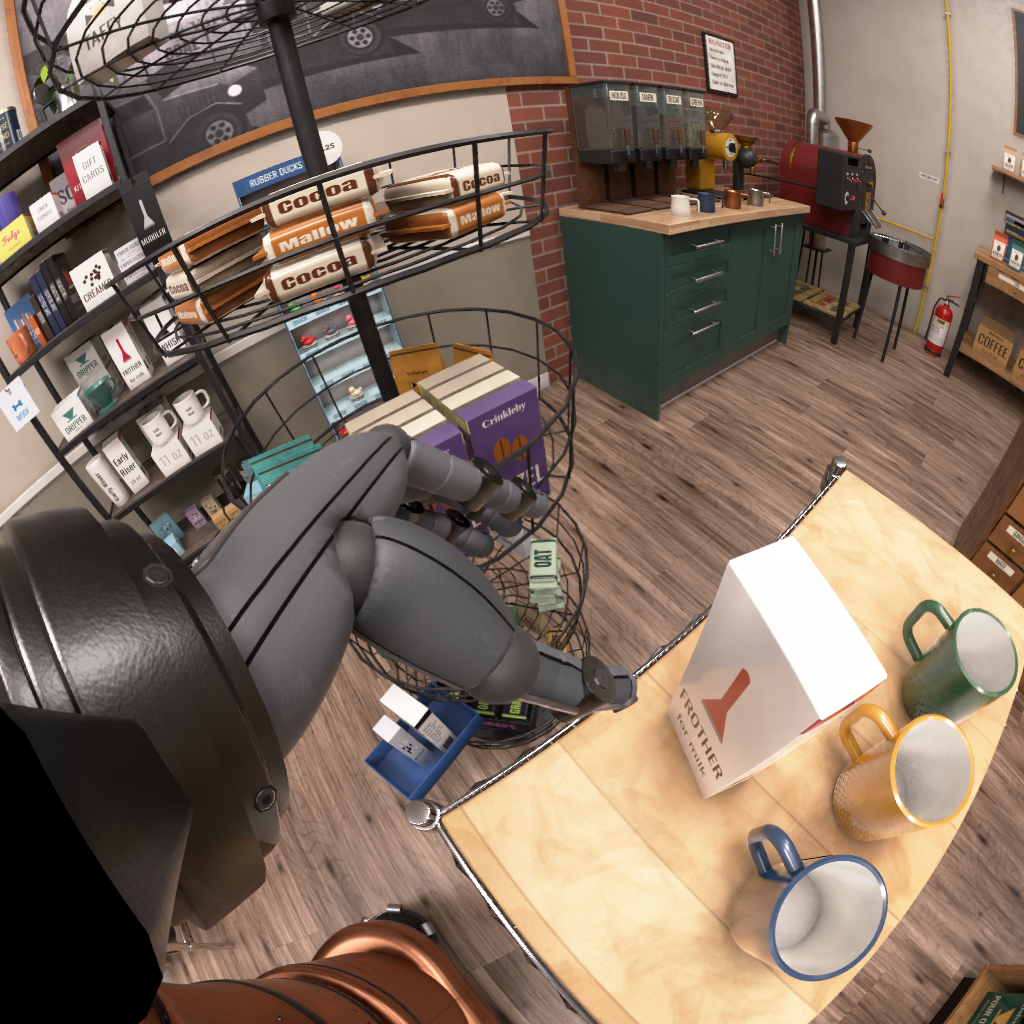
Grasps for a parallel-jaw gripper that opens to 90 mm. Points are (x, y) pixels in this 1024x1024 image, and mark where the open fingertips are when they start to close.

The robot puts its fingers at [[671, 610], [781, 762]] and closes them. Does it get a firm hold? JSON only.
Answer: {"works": false, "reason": "slips"}

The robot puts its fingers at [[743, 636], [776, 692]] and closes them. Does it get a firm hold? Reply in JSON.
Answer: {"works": false, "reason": "too_narrow"}

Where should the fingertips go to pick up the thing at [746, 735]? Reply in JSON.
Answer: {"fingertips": [[714, 589], [805, 746]]}

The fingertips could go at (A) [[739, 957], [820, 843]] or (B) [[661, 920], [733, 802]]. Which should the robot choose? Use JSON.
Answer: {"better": "A", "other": "misses"}

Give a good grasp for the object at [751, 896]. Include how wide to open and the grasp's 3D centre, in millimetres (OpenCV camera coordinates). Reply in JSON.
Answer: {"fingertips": [[754, 968], [829, 846]], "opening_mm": 90, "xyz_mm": [170, 238, 165]}

